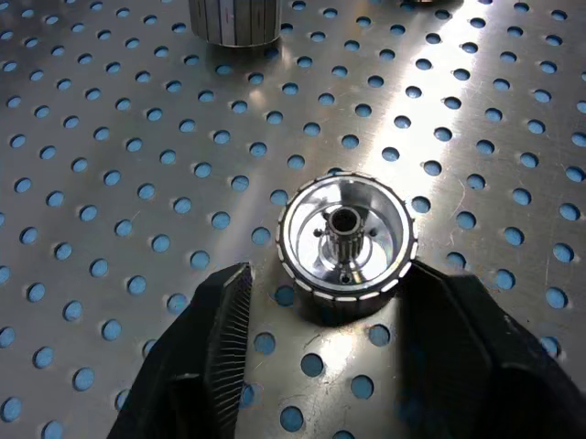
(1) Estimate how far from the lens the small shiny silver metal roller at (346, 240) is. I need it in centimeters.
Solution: 8.7
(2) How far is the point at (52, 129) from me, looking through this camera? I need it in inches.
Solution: 5.8
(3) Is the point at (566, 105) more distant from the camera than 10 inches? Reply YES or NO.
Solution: NO.
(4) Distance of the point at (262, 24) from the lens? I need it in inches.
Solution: 5.6
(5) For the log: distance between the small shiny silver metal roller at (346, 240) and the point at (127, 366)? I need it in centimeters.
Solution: 7.6
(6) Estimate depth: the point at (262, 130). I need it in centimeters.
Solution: 13.8
